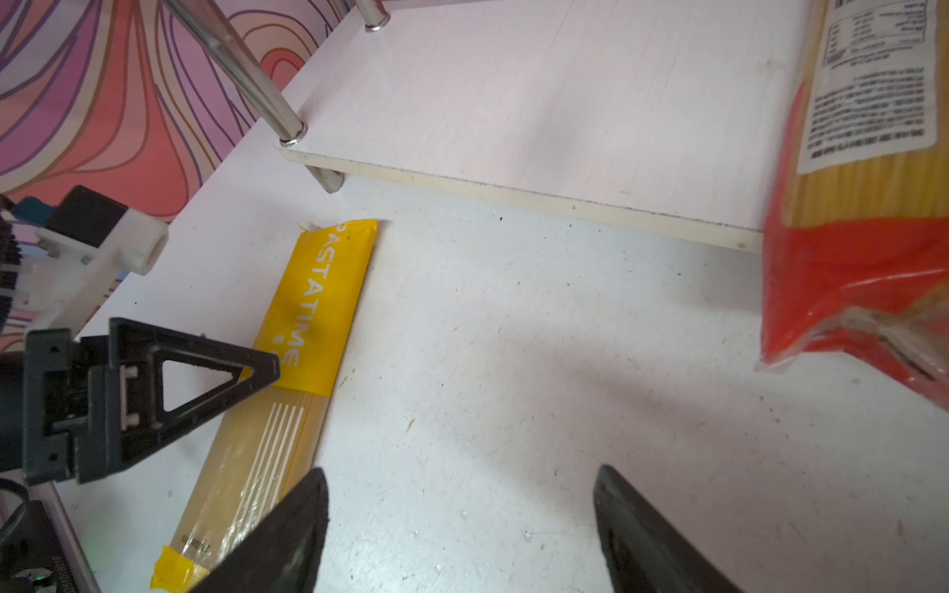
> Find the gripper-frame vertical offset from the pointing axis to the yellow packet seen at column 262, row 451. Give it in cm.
11.2 centimeters down
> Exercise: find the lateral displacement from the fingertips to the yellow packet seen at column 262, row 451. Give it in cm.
13.5 centimeters left
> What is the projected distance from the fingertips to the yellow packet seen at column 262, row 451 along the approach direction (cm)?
10.4 centimeters
